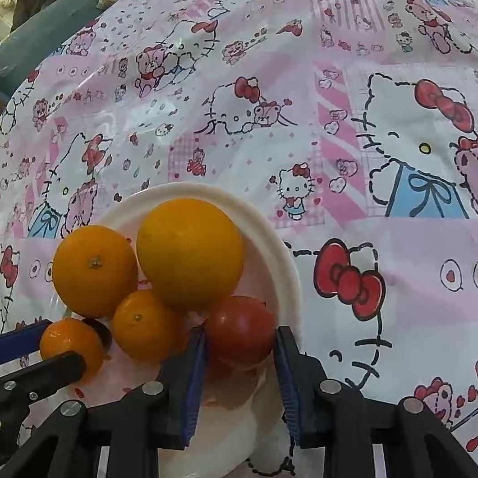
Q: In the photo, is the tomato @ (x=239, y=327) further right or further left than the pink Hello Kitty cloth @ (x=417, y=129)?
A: Left.
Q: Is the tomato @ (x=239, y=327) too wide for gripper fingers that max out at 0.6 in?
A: Yep.
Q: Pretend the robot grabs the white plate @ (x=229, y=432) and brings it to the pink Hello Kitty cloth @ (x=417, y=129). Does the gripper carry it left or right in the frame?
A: Right.
